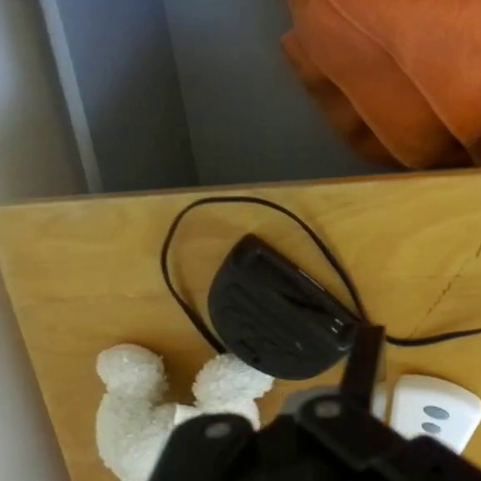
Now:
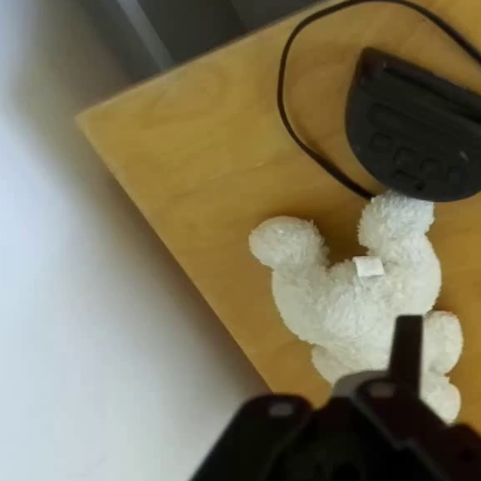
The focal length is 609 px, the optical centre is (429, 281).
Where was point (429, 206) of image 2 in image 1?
[268, 376]
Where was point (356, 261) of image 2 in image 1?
[178, 409]
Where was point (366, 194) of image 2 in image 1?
[218, 348]
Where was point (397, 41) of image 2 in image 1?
[277, 236]
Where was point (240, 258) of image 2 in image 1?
[86, 370]
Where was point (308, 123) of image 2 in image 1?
[187, 274]
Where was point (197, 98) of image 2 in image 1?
[95, 227]
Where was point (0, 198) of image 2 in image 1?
out of view
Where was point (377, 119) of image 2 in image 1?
[232, 295]
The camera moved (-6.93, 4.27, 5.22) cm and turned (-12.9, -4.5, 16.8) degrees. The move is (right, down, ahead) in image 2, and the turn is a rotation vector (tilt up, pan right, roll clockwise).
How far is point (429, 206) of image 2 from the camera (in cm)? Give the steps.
Match in image 1: (268, 376)
Lens distortion: small
Without the rotation = (268, 376) rotated by (12.9, 4.5, -16.8) degrees = (333, 274)
Parallax in x = 333 − 429 = -96 px
Pixels from centre = 333 − 429 = -96 px
Depth = (focal length × move right − pixels from centre × move ahead) / parallax = (609 × (-6.93) − (-96) × 5.22) / (-96) = (-4220.37 − (-501.12)) / (-96) = -3719.25 / (-96) = 38.7 cm
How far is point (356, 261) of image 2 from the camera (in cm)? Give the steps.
Match in image 1: (178, 409)
Lens distortion: small
Without the rotation = (178, 409) rotated by (12.9, 4.5, -16.8) degrees = (264, 326)
Parallax in x = 264 − 356 = -92 px
Pixels from centre = 264 − 429 = -165 px
Depth = (focal length × move right − pixels from centre × move ahead) / parallax = (609 × (-6.93) − (-165) × 5.22) / (-92) = (-4220.37 − (-861.3)) / (-92) = -3359.07 / (-92) = 36.5 cm
